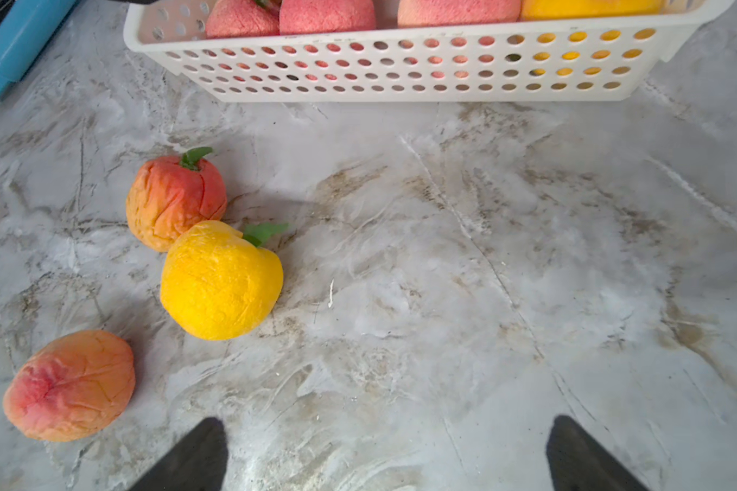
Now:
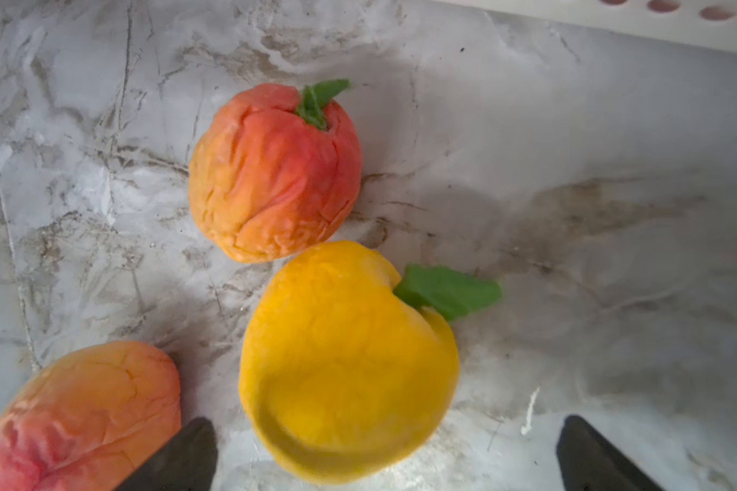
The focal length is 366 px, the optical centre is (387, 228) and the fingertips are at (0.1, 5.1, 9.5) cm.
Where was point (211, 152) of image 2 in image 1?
[135, 187]
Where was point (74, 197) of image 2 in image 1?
[47, 263]
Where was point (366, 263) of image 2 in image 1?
[223, 228]
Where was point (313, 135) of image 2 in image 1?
[187, 171]
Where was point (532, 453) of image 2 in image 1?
[335, 315]
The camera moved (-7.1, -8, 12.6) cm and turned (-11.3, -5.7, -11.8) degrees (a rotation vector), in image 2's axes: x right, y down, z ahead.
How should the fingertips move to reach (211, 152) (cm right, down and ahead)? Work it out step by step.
Match in image 1: (135, 187)
Lens distortion: small
With the camera's turn undone = (135, 187) rotated by (11.3, 5.7, 11.8) degrees = (194, 69)
Parallax in y = 69 - 152 = -83 px
Pixels from centre = 69 - 228 = -159 px
Depth = (focal length × move down - pixels from centre × move ahead) / parallax = (366 × (-8) - (-159) × 12.6) / (-83) = (-2928 - (-2003.4)) / (-83) = -924.6 / (-83) = 11.1 cm
Right of the camera = (x - centre x) × depth / focal length = (211 - 387) × 11.1 / 366 = -5.3 cm
Down from the camera = (y - centre y) × depth / focal length = (152 - 228) × 11.1 / 366 = -2.3 cm
Offset = (right, down, depth) - fingertips = (-5.3, -2.3, 11.1) - (0.1, 5.1, 9.5) = (-5.4, -7.4, 1.6) cm
Is that point where the fingertips would close? no
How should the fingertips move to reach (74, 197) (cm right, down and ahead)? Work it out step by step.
Match in image 1: (47, 263)
Lens distortion: small, but non-square pixels can throw off triangulation
Depth by eye ≈ 22.7 cm
Right of the camera ≈ -19.5 cm
Down from the camera ≈ -1.8 cm
Offset = (right, down, depth) - fingertips = (-19.5, -1.8, 22.7) - (0.1, 5.1, 9.5) = (-19.6, -6.9, 13.2) cm
Is that point where the fingertips would close? no
